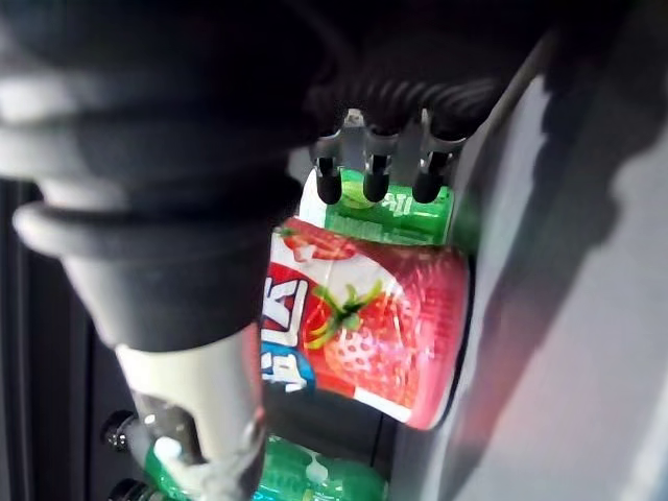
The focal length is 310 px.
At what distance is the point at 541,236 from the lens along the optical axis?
56 millimetres

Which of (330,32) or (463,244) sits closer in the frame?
(330,32)

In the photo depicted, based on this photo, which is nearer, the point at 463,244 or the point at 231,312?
the point at 231,312

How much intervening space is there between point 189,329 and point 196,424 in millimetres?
25

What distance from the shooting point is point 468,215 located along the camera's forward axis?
123 mm

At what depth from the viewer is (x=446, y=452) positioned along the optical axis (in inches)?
3.68

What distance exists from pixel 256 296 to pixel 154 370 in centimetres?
2.5

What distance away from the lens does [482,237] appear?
0.09 metres

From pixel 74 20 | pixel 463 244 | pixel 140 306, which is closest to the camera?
pixel 74 20

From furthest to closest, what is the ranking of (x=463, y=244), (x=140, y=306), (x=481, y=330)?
(x=463, y=244)
(x=481, y=330)
(x=140, y=306)

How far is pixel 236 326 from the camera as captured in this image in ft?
0.22

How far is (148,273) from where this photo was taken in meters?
0.06

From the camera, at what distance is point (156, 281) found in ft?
0.18

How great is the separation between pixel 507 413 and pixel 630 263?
36mm

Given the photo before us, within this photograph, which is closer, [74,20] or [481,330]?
[74,20]

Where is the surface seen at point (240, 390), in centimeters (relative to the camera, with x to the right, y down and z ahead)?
(-1.9, 3.0, 7.3)

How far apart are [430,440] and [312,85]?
123mm

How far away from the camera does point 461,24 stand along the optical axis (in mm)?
59

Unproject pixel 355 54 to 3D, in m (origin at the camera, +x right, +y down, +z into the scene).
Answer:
(0.006, -0.041, 0.063)

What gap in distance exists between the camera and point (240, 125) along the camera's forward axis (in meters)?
0.05

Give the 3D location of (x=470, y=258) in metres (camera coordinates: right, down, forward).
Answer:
(0.048, -0.001, 0.104)

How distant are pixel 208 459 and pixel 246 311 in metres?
0.04
